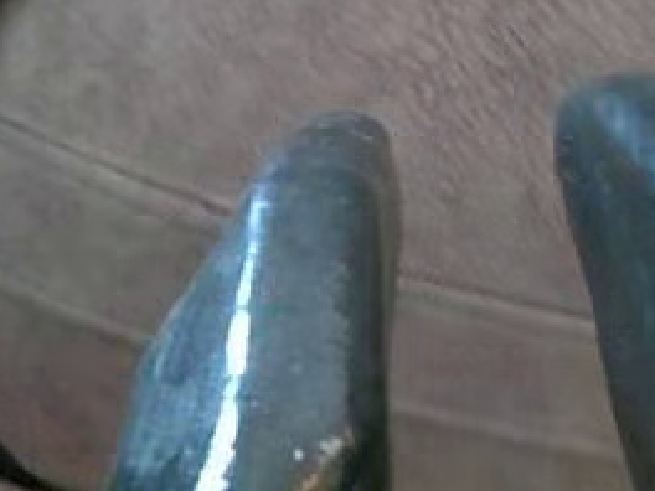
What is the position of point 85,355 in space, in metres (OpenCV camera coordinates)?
(-0.064, 0.028, 0.266)

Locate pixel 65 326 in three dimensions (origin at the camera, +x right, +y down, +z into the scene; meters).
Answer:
(-0.068, 0.020, 0.261)

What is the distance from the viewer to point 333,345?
2.41 inches

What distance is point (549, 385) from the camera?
235mm

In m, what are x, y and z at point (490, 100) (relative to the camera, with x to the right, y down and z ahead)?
(0.037, -0.033, 0.224)

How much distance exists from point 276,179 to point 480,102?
0.16m

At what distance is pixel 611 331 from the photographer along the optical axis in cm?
8.5

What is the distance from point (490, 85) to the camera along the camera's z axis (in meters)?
0.23

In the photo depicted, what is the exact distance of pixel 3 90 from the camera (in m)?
0.25

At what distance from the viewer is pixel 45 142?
0.805 feet

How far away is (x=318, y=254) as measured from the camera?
0.07 m

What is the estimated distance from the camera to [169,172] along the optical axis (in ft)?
0.78

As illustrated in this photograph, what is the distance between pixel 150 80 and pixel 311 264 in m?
0.18

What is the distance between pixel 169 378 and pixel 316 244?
0.01 meters

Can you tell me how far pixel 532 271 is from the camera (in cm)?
22.5
